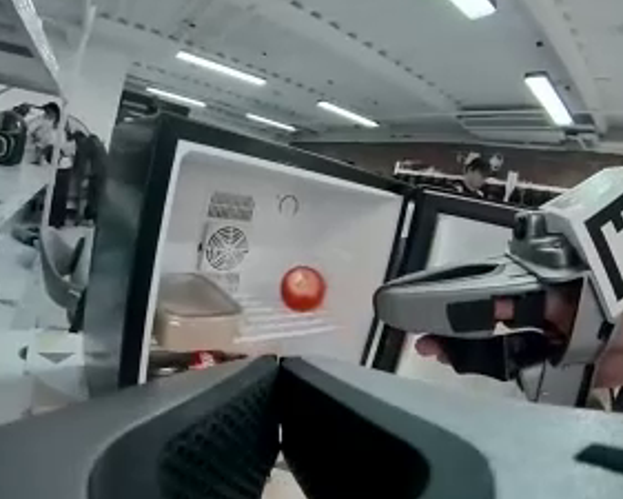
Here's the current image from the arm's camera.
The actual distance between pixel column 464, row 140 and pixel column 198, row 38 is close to 12.8 feet.
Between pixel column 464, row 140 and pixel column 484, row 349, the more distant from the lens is pixel column 464, row 140.
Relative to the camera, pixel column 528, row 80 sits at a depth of 8.0 feet.
